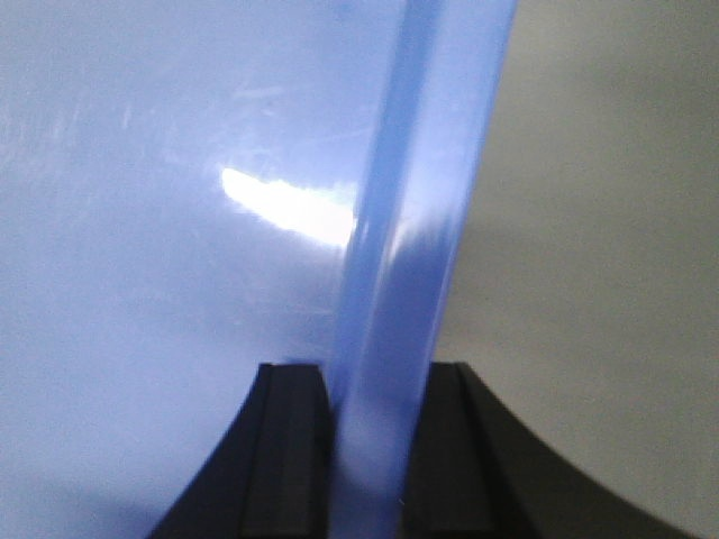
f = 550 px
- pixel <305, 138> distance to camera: 14 cm
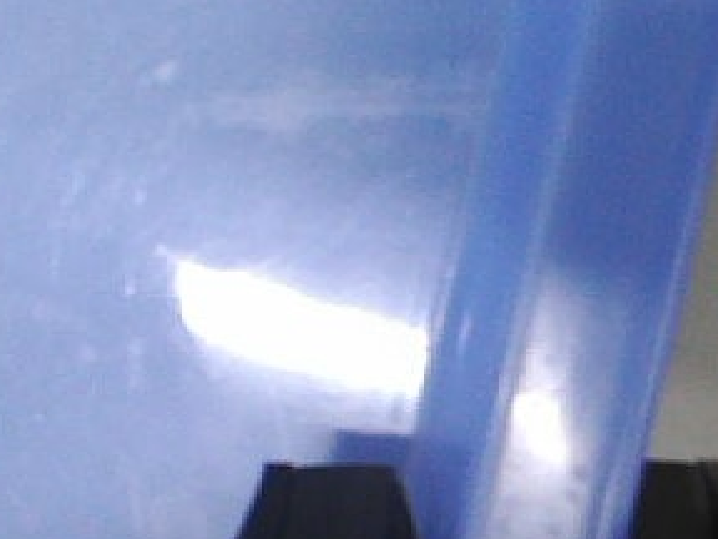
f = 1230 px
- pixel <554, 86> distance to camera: 13 cm
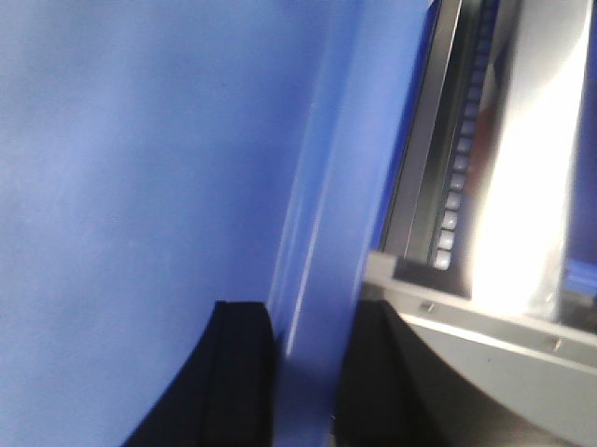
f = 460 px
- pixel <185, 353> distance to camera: 20 cm
